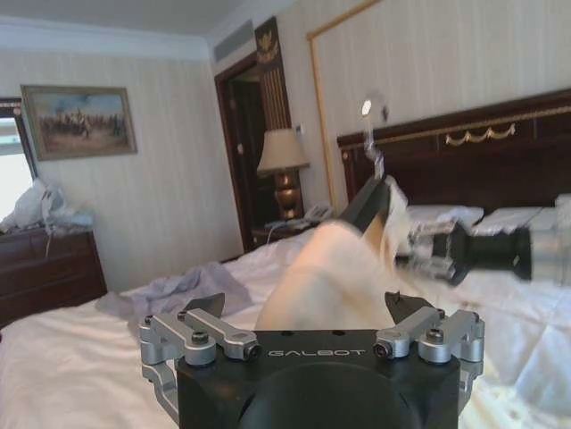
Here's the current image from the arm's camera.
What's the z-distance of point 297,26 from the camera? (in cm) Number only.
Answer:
273.7
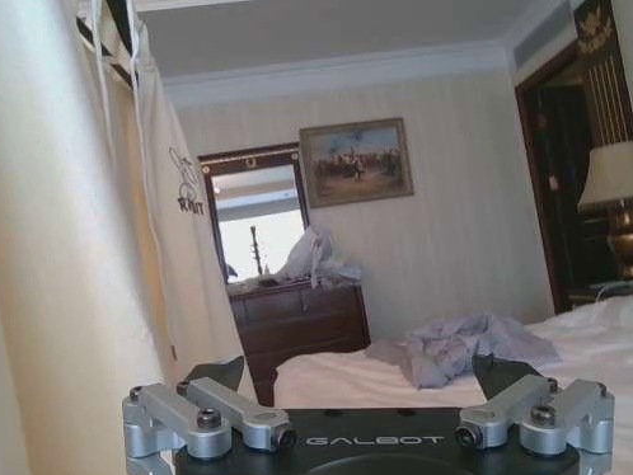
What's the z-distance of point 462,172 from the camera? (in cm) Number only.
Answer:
389.9
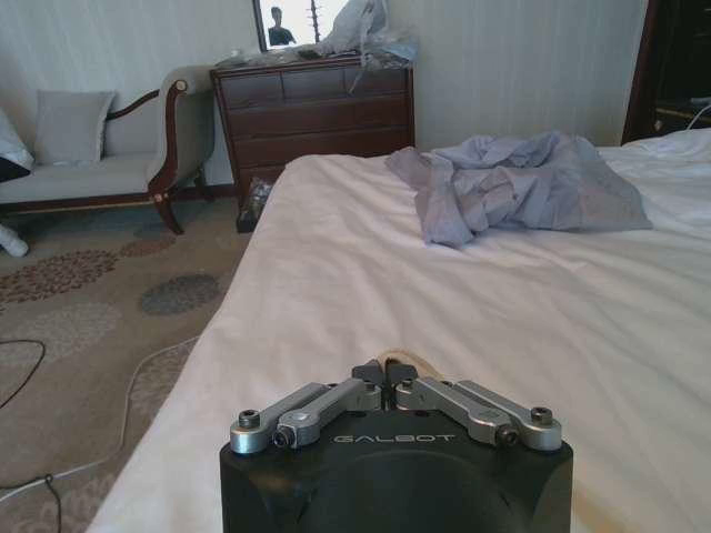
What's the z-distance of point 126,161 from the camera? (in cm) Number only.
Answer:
278.1
